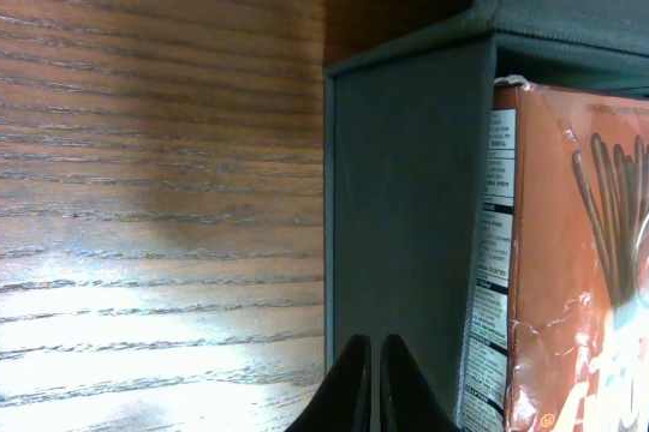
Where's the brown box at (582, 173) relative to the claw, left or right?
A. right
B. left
A.
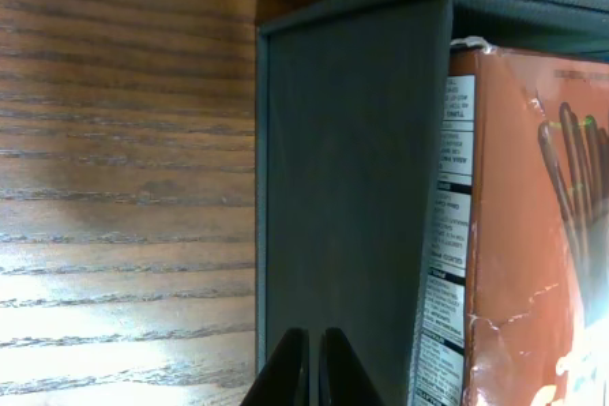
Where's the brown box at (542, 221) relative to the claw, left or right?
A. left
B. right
B.
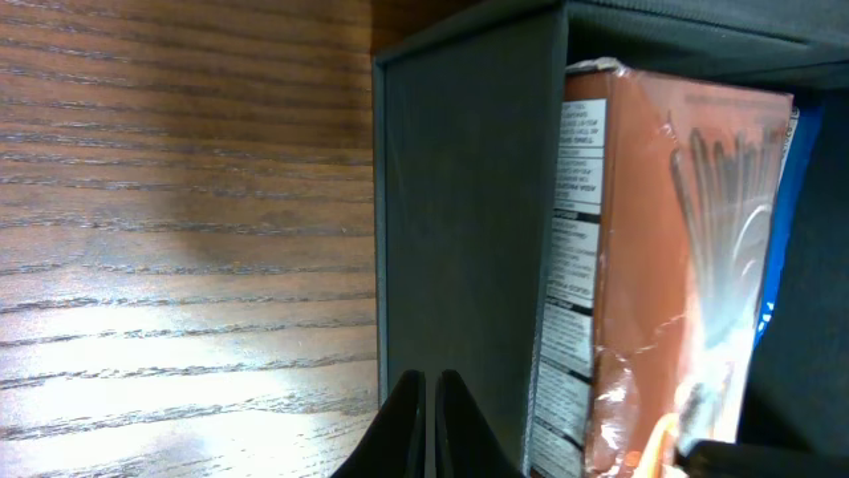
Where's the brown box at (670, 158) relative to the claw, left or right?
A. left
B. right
B.
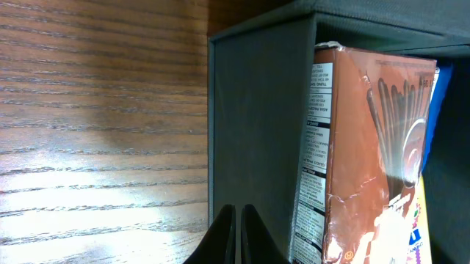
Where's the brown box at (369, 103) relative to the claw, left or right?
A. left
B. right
B.
